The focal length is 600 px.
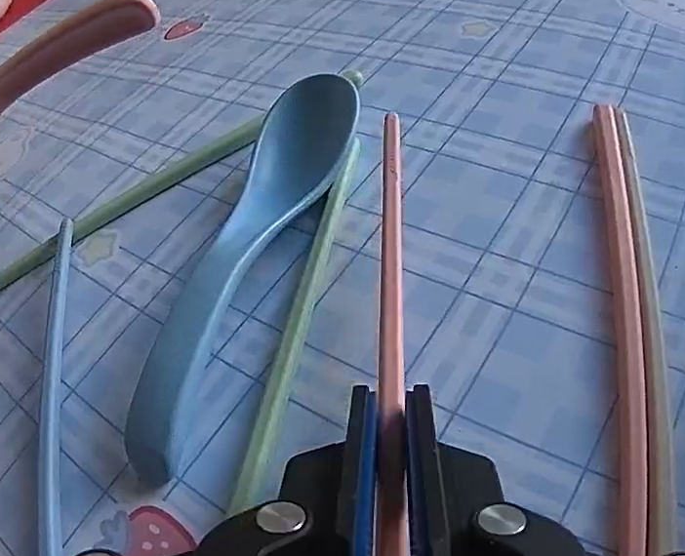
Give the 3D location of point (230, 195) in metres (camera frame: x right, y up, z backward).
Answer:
(-0.041, 0.030, -0.214)

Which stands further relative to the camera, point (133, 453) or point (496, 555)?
point (133, 453)

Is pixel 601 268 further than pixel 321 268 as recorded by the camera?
No

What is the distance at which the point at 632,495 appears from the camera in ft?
0.38

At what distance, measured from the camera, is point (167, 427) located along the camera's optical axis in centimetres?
14.1

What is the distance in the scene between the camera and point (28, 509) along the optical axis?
0.485ft

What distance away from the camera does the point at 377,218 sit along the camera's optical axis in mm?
192

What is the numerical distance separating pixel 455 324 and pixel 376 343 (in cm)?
2.2

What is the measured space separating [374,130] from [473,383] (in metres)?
0.11

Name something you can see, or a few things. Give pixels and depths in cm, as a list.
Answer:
- blue chopstick (55, 371): 17.8 cm
- pink chopstick (388, 234): 16.9 cm
- beige chopstick (625, 302): 14.5 cm
- blue spoon (255, 224): 18.0 cm

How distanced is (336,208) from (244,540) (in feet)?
0.42

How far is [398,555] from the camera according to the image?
0.10 m

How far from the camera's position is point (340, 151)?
0.643 ft

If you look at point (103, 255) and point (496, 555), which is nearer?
point (496, 555)

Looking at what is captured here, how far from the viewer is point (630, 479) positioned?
0.384ft

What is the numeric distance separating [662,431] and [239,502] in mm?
101

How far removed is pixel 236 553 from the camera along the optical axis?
76 millimetres

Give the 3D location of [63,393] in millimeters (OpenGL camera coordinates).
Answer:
(-88, -37, -173)
